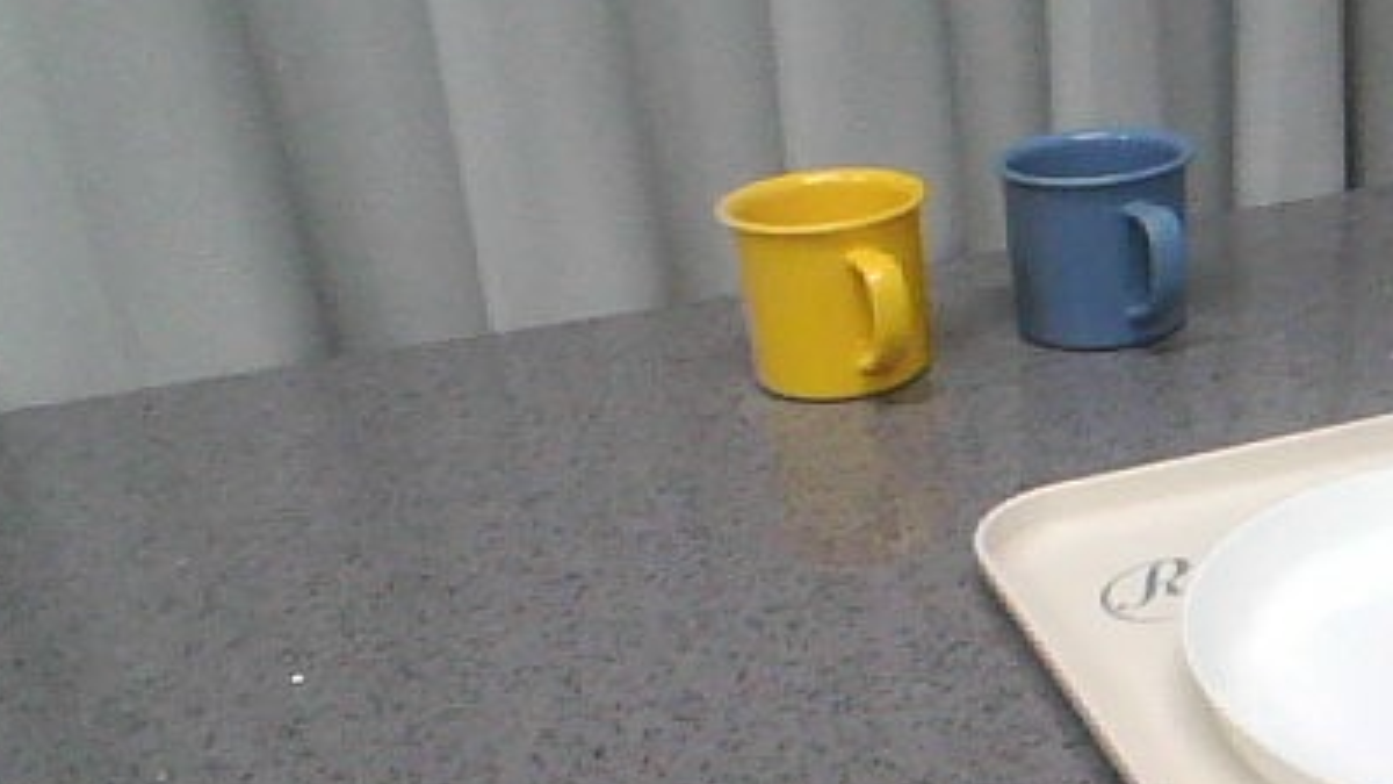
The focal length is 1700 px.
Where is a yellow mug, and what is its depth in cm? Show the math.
Pixel: (830, 238)
Opposite edges: (742, 286), (923, 281)
Apparent size = √((923 − 742)² + (286 − 281)²) = 181 px
True size ≈ 6.7 cm
Depth = focal length × true size / apparent size = 1700 × 6.7 / 181 = 62.9 cm
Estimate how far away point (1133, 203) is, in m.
0.620
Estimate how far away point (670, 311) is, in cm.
74.0
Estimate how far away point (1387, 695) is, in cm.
41.0
